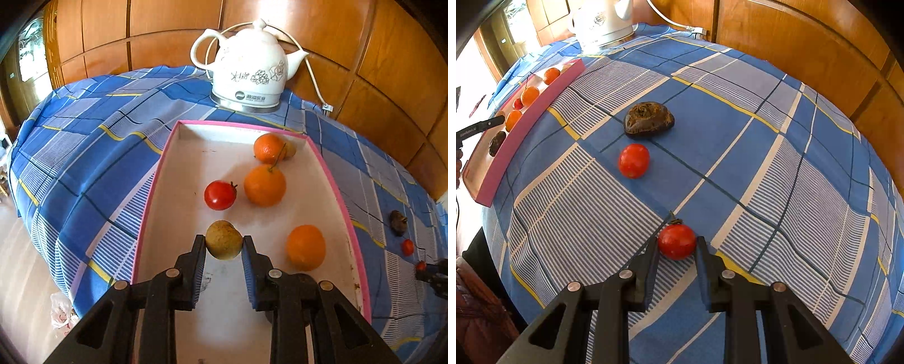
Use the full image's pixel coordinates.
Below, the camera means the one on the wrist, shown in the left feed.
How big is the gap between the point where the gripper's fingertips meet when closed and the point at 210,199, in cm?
3.8

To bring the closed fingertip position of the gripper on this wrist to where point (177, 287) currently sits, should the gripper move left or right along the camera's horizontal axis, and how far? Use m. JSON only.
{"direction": "left", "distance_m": 0.021}

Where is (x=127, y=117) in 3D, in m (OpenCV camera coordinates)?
(-0.162, -0.133, 0.239)

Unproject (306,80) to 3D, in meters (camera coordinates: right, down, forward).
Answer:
(0.232, -0.319, 0.356)

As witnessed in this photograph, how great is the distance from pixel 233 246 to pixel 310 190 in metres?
0.136

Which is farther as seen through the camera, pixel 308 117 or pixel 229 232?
pixel 308 117

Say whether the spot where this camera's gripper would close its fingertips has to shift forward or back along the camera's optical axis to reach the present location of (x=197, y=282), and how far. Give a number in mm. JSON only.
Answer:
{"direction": "back", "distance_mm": 49}

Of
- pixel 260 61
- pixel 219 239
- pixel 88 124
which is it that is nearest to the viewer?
pixel 219 239

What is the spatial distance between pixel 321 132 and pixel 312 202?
20.3 centimetres

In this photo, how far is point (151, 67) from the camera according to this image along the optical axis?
465 mm

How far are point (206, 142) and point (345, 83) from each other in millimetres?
441

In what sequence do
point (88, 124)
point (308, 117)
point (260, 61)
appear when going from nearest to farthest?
point (260, 61) < point (88, 124) < point (308, 117)

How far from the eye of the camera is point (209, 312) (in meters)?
0.107

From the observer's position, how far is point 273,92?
0.273 meters

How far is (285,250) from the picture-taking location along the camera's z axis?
0.144 meters

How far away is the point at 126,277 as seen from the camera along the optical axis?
11.4cm

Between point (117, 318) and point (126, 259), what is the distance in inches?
3.58

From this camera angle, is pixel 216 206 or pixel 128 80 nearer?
pixel 216 206

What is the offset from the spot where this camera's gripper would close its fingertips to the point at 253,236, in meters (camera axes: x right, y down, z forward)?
(0.028, 0.002, 0.019)

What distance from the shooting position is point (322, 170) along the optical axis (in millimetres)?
184

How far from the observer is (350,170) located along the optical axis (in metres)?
0.240

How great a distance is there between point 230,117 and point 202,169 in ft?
0.456

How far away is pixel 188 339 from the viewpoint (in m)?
0.092

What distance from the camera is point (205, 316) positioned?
10.5 centimetres

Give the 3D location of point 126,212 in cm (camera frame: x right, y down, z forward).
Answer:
(-9.5, 1.7, 15.2)

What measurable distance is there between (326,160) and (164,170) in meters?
0.239

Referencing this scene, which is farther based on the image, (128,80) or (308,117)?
(128,80)
